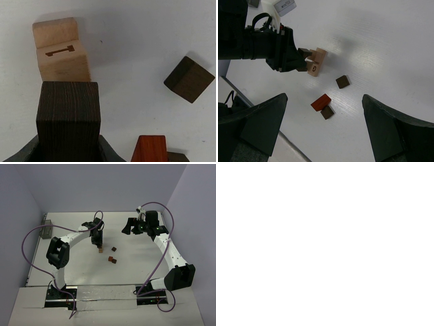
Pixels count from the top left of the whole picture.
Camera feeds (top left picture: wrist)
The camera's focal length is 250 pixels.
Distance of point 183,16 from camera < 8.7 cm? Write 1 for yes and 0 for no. 0
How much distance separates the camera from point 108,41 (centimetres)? 19.5 cm.
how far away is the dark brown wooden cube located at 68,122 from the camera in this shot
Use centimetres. 11.2 cm.
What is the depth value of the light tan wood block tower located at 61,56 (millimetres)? 146 mm.
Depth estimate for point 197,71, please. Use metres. 0.213 m.
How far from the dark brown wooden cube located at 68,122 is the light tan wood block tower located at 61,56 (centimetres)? 4.9 cm.
